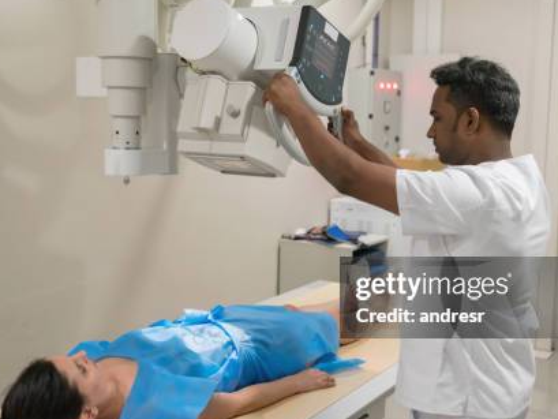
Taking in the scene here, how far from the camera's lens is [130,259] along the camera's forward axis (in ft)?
9.66

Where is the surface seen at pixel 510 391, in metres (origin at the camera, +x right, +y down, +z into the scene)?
(0.47, 0.37, 1.48)

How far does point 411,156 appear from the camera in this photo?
4.47 meters

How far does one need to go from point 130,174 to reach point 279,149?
0.35 m

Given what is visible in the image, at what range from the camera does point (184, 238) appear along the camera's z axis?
3.25 m

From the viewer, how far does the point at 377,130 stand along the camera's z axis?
4404 mm

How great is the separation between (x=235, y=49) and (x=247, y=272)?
2.41 m

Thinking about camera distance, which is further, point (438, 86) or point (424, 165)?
point (424, 165)

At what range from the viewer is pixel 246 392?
184 centimetres

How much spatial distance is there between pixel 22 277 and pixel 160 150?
3.50ft

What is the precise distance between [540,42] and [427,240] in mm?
3204

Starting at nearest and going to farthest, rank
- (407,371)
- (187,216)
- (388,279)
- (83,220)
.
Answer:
1. (407,371)
2. (388,279)
3. (83,220)
4. (187,216)

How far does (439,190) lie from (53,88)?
64.6 inches

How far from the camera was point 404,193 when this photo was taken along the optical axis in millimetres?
1367

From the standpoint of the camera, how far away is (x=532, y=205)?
146 cm

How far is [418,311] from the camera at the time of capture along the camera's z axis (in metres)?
1.54

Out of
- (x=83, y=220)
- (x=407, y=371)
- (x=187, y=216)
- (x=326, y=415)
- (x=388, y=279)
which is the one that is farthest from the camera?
(x=187, y=216)

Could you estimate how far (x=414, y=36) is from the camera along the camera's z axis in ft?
15.4

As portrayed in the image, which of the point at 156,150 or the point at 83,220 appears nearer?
the point at 156,150

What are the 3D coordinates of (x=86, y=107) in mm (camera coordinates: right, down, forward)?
(-720, -383, 2679)

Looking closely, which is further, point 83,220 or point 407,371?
point 83,220

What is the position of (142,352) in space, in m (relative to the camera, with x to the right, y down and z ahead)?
(-0.35, 0.37, 1.85)

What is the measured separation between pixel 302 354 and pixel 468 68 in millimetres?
1017
